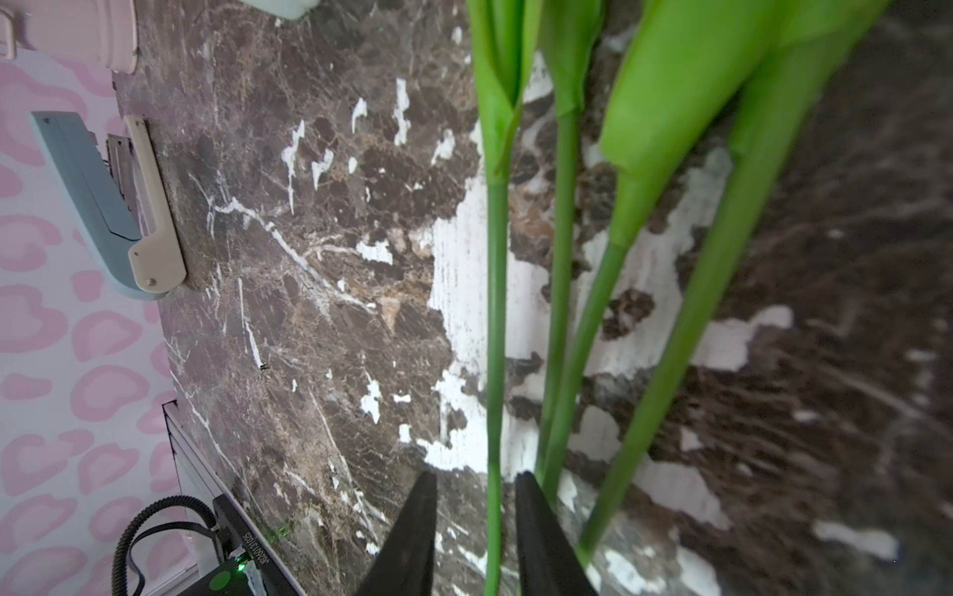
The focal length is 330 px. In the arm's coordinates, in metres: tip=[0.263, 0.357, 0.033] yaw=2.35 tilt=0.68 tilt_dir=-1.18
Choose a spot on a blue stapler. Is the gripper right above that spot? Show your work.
Blue stapler: at (117, 201)
Where the gripper would land: (516, 446)
Error right in the picture ≈ -0.363 m
Error up in the picture ≈ 0.082 m
Picture right, in the arm's axes = (cos(yaw), sin(yaw)) = (cos(2.35), sin(2.35)) = (-0.703, 0.711)
Picture up, in the arm's axes = (-sin(yaw), cos(yaw)) = (-0.711, -0.703)
Move = error right × picture right + error up × picture up = -0.363 × (-0.703, 0.711) + 0.082 × (-0.711, -0.703) = (0.197, -0.316) m
Goal = tip + move = (0.263, 0.357) + (0.197, -0.316) = (0.460, 0.041) m
Length of the move = √(0.197² + (-0.316)²) = 0.372 m
Lined up (within 0.02 m)? 0.372 ≥ 0.02, so no
